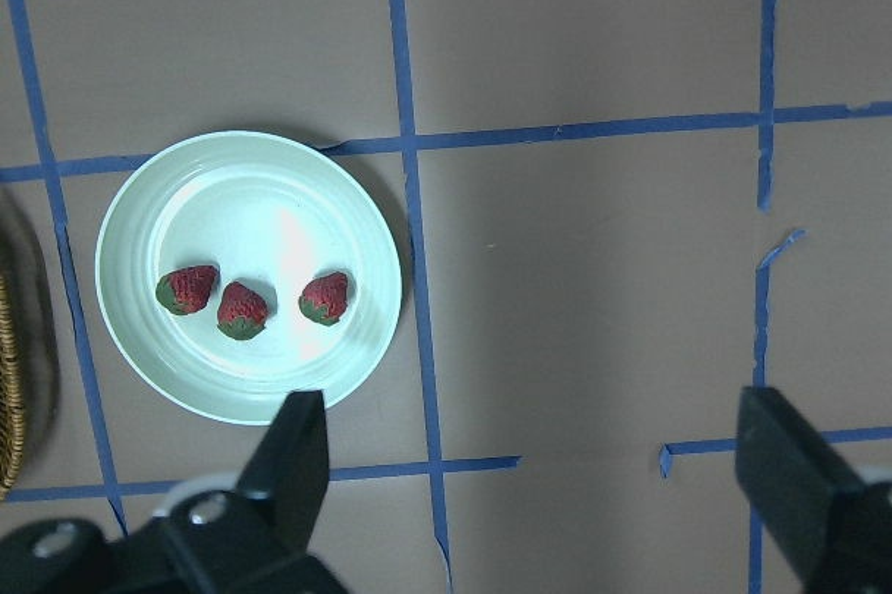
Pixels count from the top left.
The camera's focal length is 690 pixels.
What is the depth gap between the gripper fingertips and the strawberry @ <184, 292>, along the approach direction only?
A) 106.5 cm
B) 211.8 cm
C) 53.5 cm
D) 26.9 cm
D

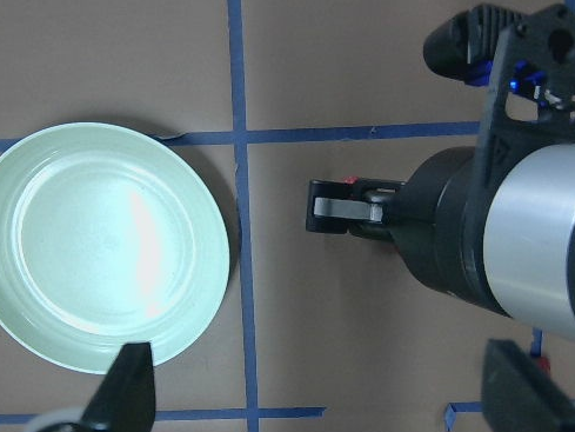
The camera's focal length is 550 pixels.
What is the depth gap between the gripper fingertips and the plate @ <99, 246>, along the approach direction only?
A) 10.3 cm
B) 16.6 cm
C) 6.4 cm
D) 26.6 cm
D

